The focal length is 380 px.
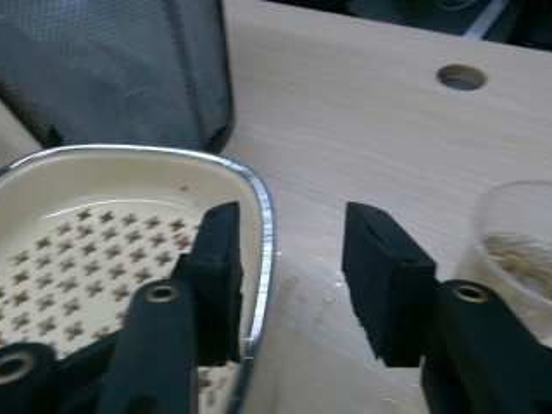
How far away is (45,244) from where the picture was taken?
0.17 meters

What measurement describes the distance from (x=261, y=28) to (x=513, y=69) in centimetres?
30.9

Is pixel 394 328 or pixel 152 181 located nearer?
pixel 394 328

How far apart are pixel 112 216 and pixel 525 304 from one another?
193 mm

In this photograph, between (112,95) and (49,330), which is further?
(112,95)

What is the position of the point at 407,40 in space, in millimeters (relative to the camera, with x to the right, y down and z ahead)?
(162, -205, 467)

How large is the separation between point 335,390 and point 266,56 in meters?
0.39

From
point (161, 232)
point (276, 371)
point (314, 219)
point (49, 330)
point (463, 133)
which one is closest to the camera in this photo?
point (49, 330)

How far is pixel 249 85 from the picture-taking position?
1.404ft

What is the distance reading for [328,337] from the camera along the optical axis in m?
0.24

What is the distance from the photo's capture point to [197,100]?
0.995 feet

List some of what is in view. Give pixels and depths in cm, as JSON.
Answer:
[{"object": "pan", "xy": [68, 259], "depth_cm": 16.9}]

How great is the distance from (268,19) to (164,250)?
457mm

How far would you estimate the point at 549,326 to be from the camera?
177 mm

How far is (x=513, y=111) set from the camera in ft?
1.22

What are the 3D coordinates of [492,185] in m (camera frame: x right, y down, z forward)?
(0.178, -0.018, 0.316)

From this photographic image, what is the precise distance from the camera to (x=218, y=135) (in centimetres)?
34.9

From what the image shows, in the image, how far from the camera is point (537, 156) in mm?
333
